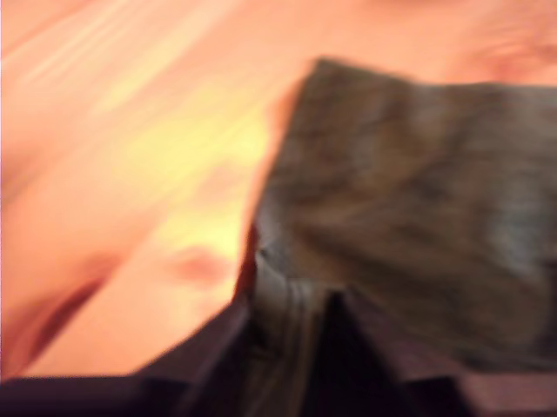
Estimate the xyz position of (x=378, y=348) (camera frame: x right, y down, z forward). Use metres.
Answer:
(0.021, 0.031, 0.093)

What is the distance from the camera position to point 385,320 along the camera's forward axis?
10.3 cm

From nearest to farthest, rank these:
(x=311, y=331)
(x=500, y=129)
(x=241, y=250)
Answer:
(x=311, y=331)
(x=241, y=250)
(x=500, y=129)

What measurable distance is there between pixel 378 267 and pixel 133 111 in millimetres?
116

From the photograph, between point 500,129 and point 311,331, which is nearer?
point 311,331

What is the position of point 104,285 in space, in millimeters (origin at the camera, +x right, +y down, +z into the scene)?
(-62, 24, 135)

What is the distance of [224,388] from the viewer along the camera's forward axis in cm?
9.6

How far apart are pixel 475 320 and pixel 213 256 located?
9.7cm

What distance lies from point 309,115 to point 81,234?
0.102 m

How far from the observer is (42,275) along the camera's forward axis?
0.133 meters

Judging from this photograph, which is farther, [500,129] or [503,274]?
[500,129]

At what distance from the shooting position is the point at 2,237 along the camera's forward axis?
0.447 feet

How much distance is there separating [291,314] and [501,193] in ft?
0.339

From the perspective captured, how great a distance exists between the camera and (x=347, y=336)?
0.113m

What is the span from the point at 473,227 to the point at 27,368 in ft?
0.534

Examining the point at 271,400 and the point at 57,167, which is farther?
the point at 57,167

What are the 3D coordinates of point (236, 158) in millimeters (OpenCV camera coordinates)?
(-21, -24, 161)

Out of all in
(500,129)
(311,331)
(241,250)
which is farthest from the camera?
(500,129)

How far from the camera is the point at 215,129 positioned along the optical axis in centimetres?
16.5

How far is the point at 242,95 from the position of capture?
173 millimetres

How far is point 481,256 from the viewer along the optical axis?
0.151 meters

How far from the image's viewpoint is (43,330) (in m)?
0.127

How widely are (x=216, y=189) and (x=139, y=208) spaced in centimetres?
2.9
